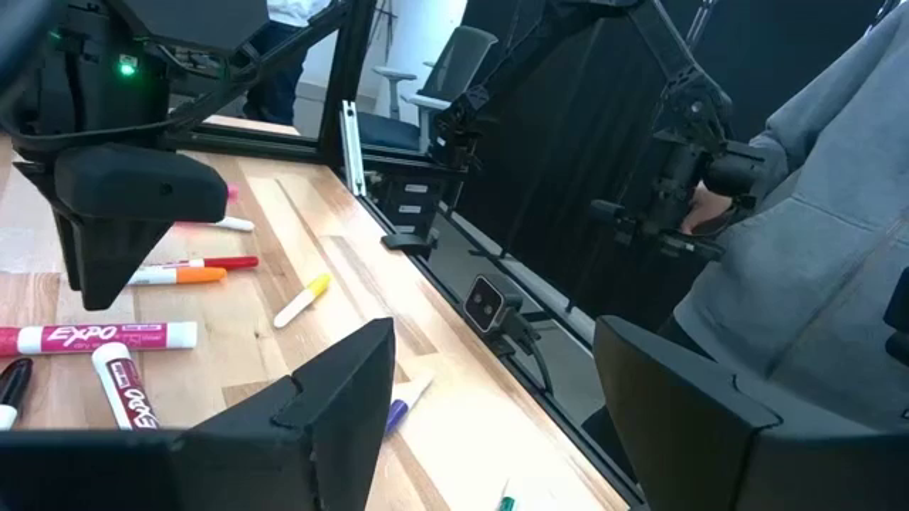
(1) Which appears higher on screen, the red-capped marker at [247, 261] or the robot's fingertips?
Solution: The red-capped marker at [247, 261].
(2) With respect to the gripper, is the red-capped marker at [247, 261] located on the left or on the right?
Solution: Left.
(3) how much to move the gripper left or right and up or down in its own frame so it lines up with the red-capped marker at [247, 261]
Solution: Left by 20.5cm, down by 9.1cm.
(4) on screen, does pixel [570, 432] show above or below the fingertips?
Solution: Below.
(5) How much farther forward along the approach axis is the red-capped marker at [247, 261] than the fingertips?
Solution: Approx. 30.0cm.
